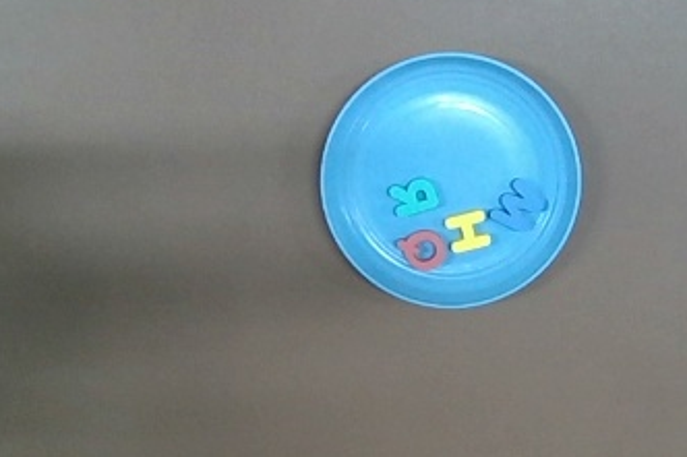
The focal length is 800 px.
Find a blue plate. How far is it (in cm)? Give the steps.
Pixel: (443, 118)
Edges: (319, 180), (582, 180)
Apparent size = 582 − 319 = 263 px
True size ≈ 20.0 cm
Distance = focal length × true size / apparent size = 800 × 20.0 / 263 = 60.8 cm
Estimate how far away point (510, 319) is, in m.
0.656
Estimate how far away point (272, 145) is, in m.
0.628
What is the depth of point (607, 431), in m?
0.674
